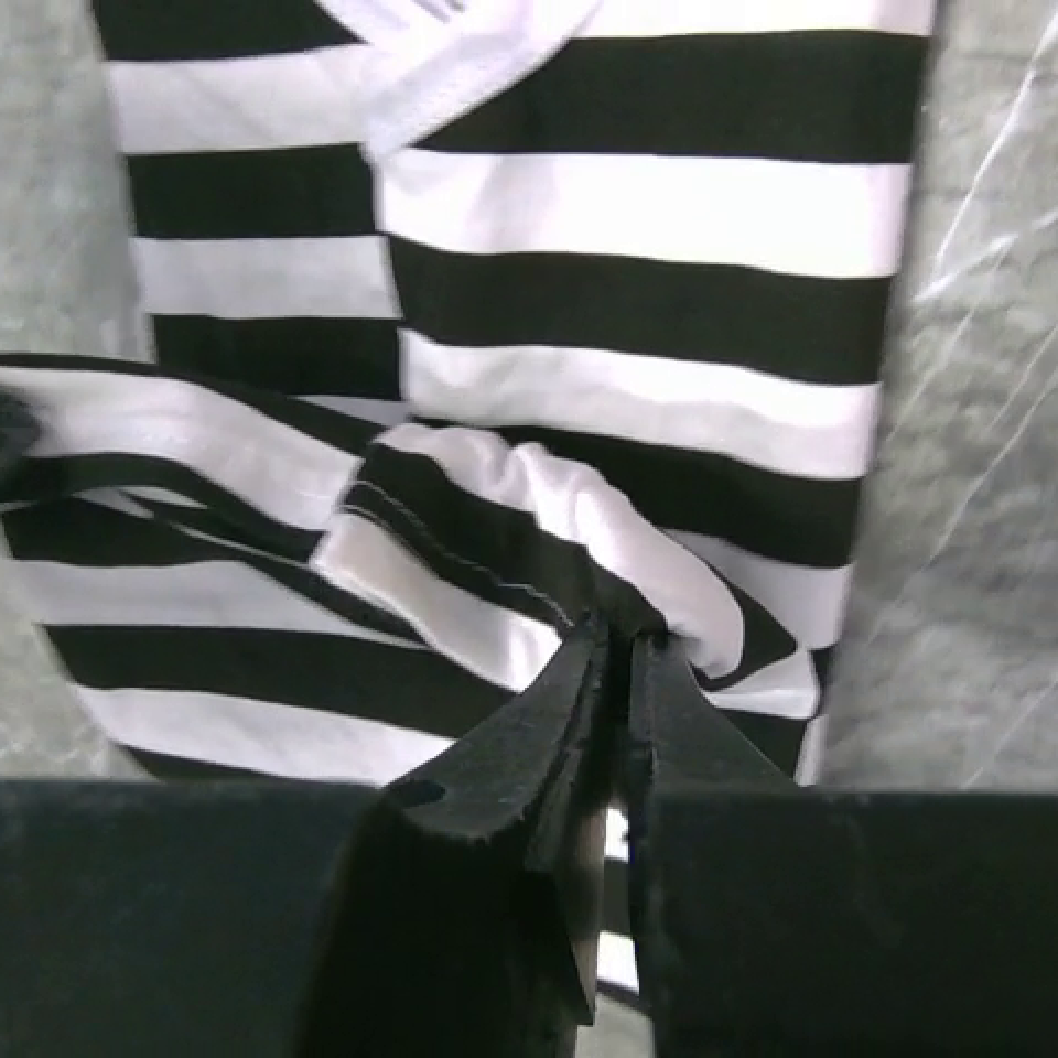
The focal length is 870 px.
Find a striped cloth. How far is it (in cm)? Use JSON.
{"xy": [514, 281], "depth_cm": 18.2}
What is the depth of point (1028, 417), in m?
0.161
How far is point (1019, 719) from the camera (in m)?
0.180
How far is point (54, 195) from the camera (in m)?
0.238
